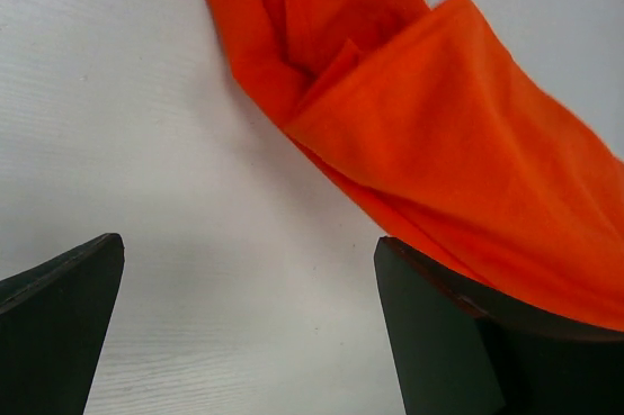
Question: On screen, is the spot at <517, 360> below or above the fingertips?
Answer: below

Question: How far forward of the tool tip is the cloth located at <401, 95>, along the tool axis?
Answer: ~8.9 centimetres

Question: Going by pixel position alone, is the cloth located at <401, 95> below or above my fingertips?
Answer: above

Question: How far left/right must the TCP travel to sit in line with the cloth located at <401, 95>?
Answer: 7.1 centimetres right

